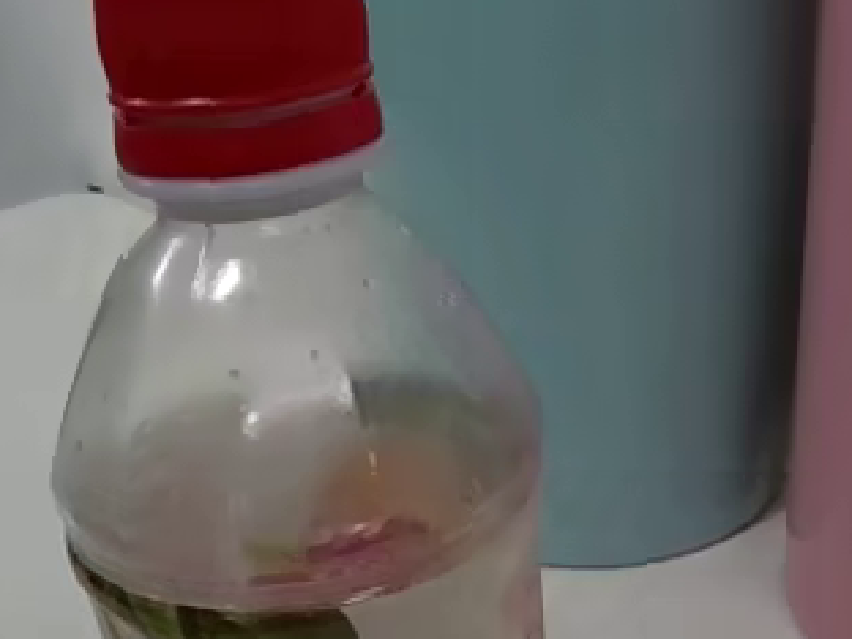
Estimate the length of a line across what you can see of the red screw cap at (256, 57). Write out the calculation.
Real size ≈ 2.9 cm
Opposite edges: (107, 79), (366, 42)
Size in the image = √((366 - 107)² + (79 - 42)²) = 262 px
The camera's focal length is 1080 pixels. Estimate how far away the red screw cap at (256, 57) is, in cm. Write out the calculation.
Distance from the camera = focal length · real size / size in the image = 1080 · 2.9 / 262 = 12.0 cm
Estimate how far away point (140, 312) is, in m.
0.13
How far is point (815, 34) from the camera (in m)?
0.28
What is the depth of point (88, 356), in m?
0.14
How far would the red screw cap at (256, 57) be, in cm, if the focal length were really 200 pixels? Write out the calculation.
Distance from the camera = focal length · real size / size in the image = 200 · 2.9 / 262 = 2.2 cm
